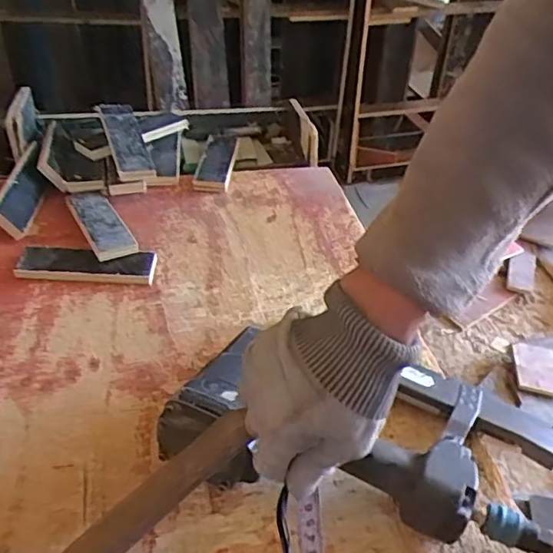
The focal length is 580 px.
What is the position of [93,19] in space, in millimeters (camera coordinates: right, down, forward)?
(-467, -655, 1486)

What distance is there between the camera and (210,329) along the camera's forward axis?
0.656 m

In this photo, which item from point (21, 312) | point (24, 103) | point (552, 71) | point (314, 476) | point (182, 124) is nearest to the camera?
point (552, 71)

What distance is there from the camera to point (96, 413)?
563 millimetres

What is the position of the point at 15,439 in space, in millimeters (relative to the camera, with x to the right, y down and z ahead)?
(-241, 151, 540)

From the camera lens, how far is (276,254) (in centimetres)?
75.9

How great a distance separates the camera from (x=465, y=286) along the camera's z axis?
13.91 inches

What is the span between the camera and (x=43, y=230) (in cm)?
75.9

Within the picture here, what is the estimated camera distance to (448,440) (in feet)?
1.699

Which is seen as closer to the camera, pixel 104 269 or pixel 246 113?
pixel 104 269

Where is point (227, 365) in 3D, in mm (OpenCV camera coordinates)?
(-43, 78, 515)

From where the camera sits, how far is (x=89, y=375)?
0.595m

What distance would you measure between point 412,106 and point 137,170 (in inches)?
55.62

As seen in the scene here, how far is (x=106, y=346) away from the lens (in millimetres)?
627

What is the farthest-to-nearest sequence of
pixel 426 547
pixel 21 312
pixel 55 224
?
pixel 55 224, pixel 21 312, pixel 426 547

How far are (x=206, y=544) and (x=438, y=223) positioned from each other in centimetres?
32.3

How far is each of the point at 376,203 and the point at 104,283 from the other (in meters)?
0.975

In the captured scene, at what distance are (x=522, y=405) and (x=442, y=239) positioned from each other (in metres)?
1.190

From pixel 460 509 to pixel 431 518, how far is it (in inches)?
1.04

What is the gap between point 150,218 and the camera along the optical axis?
0.812 m

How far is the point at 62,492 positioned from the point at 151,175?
0.461 metres

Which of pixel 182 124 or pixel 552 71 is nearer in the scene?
pixel 552 71

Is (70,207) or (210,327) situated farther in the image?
(70,207)
